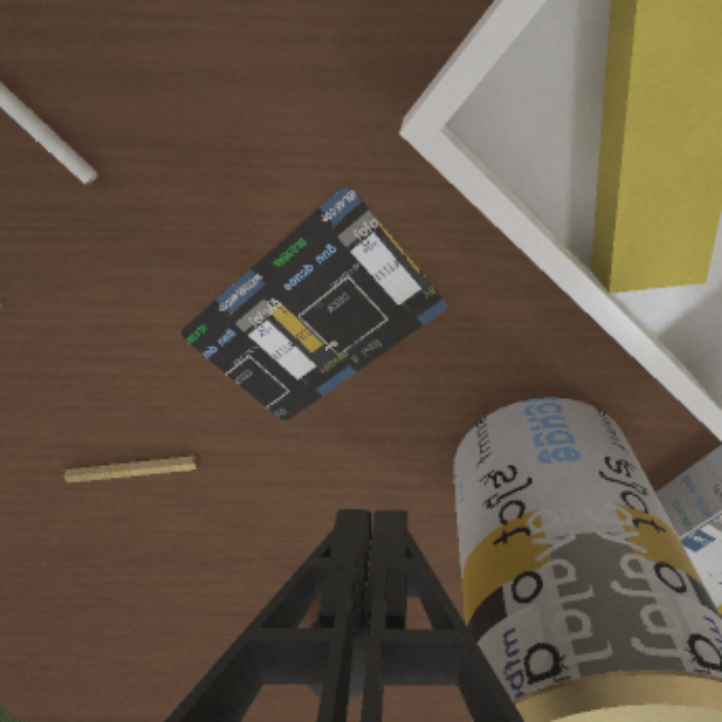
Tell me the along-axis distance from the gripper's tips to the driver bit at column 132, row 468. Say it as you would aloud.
Seven centimetres.

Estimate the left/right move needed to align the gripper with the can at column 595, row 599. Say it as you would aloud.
Right six centimetres.

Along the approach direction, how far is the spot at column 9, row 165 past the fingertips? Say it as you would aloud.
Eight centimetres.

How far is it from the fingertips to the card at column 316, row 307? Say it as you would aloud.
Eight centimetres.

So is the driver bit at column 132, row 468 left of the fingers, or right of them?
Left.

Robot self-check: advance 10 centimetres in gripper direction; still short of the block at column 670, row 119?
No.

